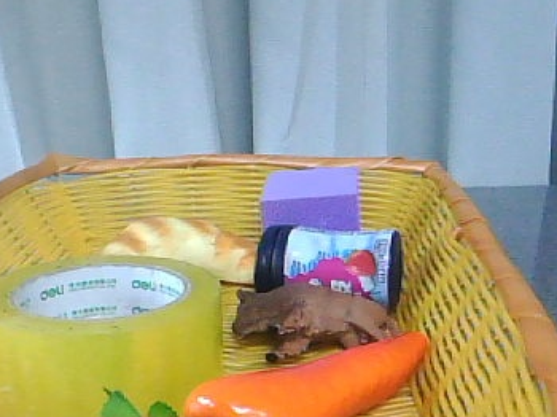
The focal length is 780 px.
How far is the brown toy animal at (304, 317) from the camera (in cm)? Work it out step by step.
Real size ≈ 7.7 cm
Edges: (234, 330), (380, 304)
Size in the image = √((380 - 234)² + (330 - 304)²) = 148 px
Distance from the camera = focal length · real size / size in the image = 780 · 7.7 / 148 = 40.6 cm
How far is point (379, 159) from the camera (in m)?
0.559
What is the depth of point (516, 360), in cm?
27.6
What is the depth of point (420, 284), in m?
0.436
